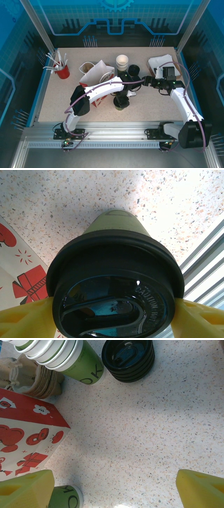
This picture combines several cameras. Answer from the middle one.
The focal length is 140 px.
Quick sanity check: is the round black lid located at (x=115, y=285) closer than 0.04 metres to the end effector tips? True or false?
true
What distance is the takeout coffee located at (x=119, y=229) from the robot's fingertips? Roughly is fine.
5 centimetres
